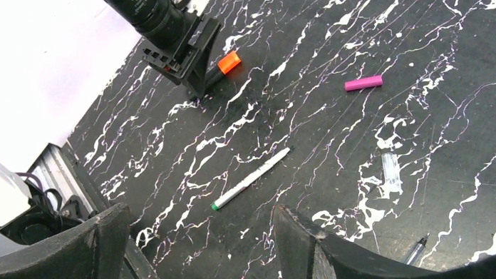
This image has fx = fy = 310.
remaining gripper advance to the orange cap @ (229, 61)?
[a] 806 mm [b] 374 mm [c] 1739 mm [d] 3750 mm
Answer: b
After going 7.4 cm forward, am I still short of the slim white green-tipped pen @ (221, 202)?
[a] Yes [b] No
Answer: a
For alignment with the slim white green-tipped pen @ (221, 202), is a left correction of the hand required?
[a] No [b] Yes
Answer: a
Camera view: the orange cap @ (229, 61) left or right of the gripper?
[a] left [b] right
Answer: b
